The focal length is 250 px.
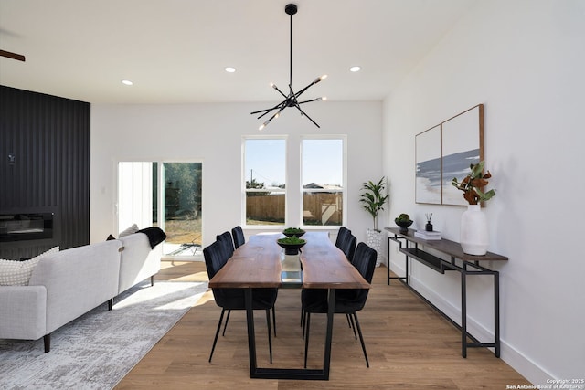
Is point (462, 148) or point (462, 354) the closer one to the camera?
point (462, 354)

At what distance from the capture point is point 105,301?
2795mm

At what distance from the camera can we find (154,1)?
2262 mm

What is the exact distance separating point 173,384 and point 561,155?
2961 mm

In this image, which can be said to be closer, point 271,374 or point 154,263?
point 271,374

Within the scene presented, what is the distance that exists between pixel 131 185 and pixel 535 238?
6.06 meters

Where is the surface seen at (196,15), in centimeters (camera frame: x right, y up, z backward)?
(-93, 175, -243)

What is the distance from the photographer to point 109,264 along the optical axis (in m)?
2.67

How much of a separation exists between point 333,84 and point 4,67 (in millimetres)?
4611

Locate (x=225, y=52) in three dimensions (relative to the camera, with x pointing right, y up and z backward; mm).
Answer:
(-828, 1758, -3096)

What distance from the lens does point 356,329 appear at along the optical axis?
2.46 meters

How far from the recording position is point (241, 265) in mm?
2029

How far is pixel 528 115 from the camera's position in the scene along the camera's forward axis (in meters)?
1.78

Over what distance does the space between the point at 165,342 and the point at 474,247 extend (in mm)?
2736

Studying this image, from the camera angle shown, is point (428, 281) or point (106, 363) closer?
point (106, 363)

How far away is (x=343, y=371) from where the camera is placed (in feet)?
6.15

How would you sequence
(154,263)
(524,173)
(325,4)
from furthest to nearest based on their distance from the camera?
(154,263) → (325,4) → (524,173)

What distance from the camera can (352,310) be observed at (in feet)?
6.48

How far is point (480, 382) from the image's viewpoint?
1.77 m

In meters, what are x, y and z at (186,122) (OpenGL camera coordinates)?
(-2.06, 1.39, -4.85)

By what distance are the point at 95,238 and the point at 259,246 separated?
4.13 meters

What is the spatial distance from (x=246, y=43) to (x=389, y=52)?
175 centimetres

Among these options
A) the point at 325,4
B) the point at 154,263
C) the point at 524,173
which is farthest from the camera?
the point at 154,263
